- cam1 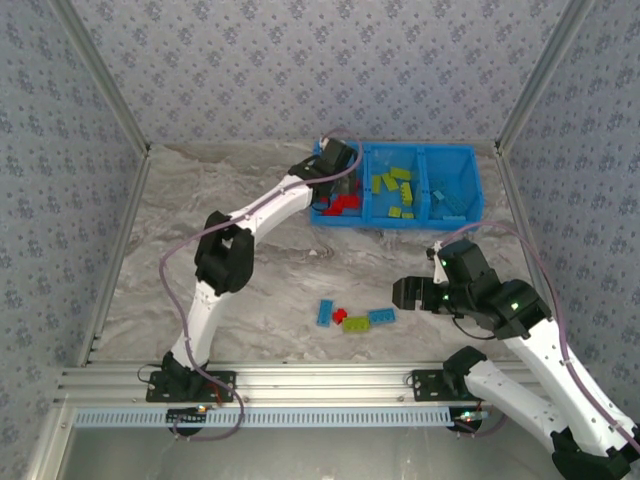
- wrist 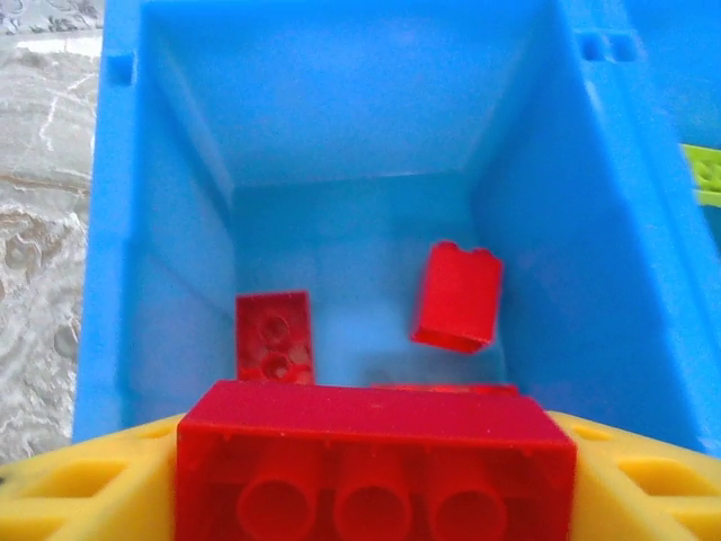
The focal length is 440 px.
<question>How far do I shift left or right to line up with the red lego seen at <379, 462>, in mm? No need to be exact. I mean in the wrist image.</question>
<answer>right 1</answer>
